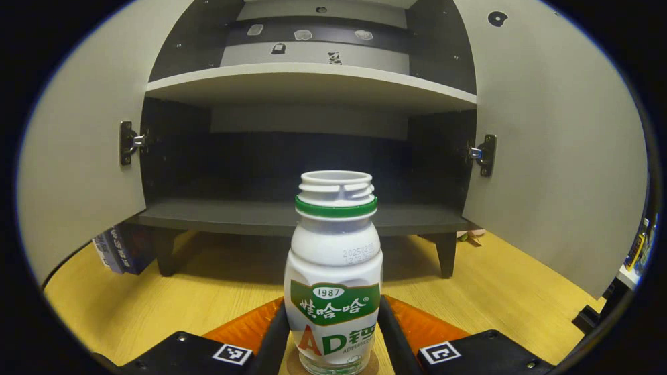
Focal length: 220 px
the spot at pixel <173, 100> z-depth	24.4 cm
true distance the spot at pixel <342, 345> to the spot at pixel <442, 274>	28.3 cm
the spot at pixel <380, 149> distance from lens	47.7 cm
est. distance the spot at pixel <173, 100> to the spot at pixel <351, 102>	31.6 cm
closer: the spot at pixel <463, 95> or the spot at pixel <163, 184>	the spot at pixel <463, 95>
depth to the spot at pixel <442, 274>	29.8 cm
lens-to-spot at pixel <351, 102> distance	36.9 cm
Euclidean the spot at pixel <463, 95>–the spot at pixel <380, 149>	26.5 cm
